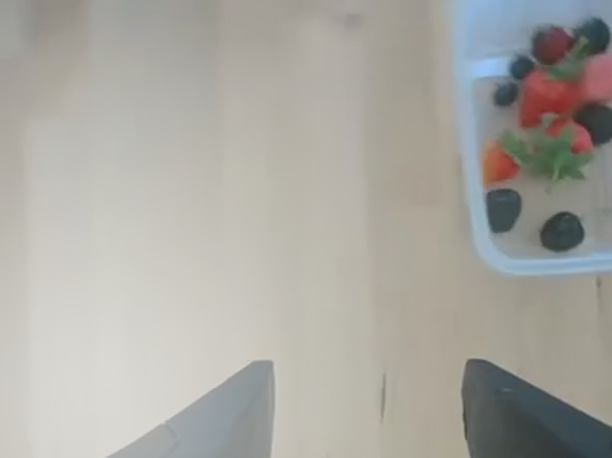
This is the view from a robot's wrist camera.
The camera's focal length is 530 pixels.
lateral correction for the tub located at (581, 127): right
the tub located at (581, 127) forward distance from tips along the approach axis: 24 cm
